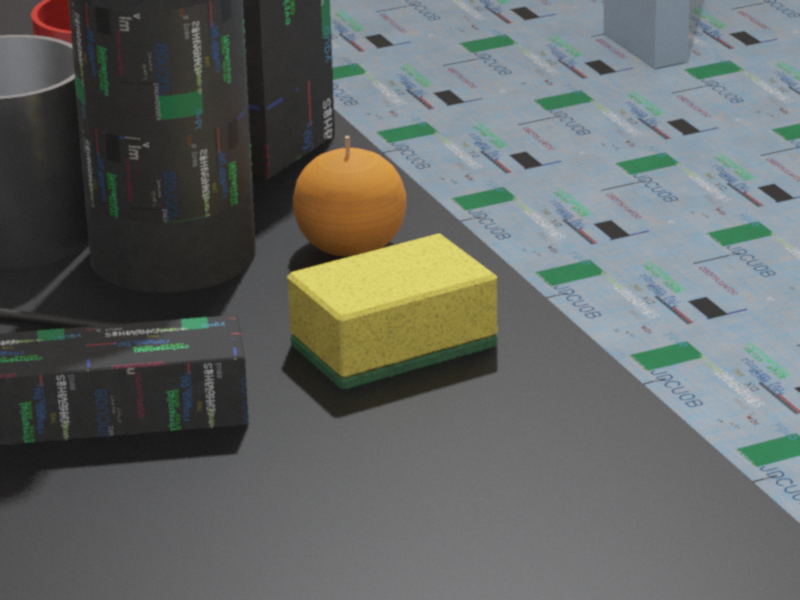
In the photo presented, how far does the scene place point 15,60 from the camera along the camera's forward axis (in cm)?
149.6

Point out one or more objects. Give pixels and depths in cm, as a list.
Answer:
- sponge [392, 310]: 132.6 cm

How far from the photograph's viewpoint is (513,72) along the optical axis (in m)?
3.884

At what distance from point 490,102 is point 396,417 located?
250.8 centimetres

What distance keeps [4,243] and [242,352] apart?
0.217 metres

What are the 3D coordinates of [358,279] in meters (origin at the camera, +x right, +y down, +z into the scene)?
(-0.020, -0.010, 1.348)

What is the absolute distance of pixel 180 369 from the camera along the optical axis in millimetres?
1285

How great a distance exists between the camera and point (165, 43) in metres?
1.367

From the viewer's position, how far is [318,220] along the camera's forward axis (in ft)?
4.704

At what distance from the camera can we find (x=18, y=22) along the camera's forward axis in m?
1.776

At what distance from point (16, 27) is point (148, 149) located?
407 millimetres

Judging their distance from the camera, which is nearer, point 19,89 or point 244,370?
point 244,370

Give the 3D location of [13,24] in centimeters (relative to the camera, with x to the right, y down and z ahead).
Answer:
(-24.8, -17.7, 177.4)

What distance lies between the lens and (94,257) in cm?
144.7

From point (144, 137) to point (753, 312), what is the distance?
6.260ft

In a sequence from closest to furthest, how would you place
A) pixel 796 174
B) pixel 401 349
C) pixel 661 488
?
1. pixel 661 488
2. pixel 401 349
3. pixel 796 174

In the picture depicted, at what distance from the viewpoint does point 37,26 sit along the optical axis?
1509 mm
